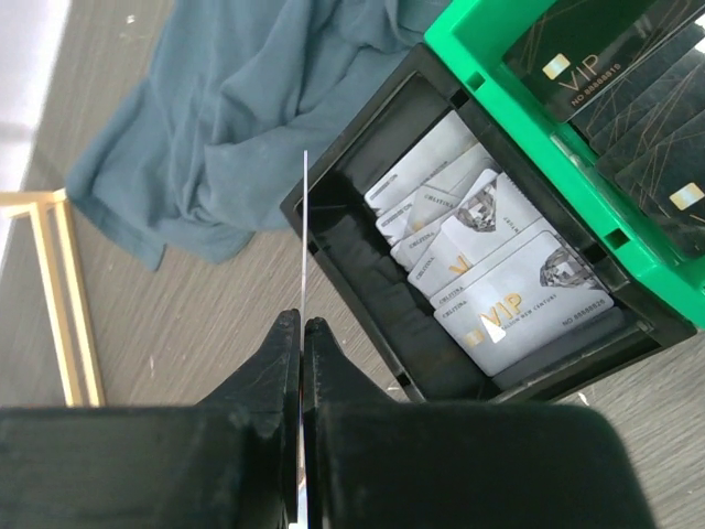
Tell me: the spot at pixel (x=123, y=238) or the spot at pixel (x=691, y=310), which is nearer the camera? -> spot at pixel (x=691, y=310)
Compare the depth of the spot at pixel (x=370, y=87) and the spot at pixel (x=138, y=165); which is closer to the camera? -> spot at pixel (x=370, y=87)
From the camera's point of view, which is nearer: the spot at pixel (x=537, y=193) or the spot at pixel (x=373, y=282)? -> spot at pixel (x=537, y=193)
